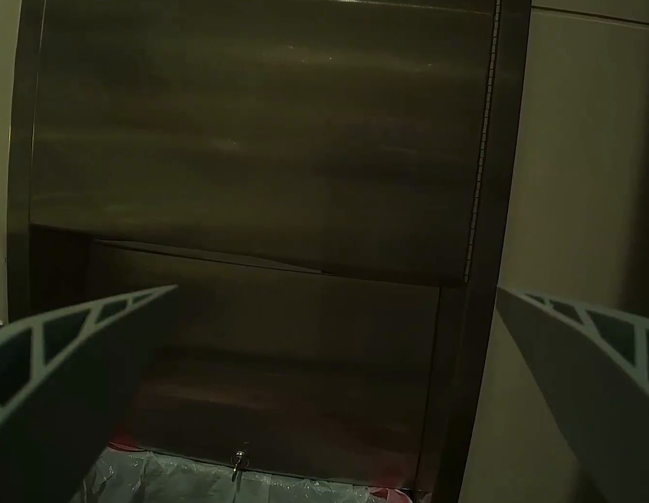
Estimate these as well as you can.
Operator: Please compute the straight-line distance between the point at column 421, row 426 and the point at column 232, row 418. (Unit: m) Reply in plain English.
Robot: The actual distance between the point at column 421, row 426 and the point at column 232, row 418 is close to 0.193 m.
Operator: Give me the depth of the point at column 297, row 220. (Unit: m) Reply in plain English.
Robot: The point at column 297, row 220 appears at a camera distance of 0.397 m.
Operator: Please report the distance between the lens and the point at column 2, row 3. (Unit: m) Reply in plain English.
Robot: Measured from the camera, the point at column 2, row 3 is 0.364 m away.
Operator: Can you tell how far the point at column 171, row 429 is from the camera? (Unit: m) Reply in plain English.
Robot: The photo places the point at column 171, row 429 at a depth of 0.522 m.
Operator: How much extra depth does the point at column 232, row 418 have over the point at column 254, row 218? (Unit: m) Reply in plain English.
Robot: The range offset of the point at column 232, row 418 beyond the point at column 254, row 218 is 0.104 m.
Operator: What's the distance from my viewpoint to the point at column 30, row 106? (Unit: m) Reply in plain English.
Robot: Relative to the camera, the point at column 30, row 106 sits at a depth of 0.383 m.
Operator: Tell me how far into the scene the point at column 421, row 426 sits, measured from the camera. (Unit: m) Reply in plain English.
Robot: The distance between the lens and the point at column 421, row 426 is 0.492 m.
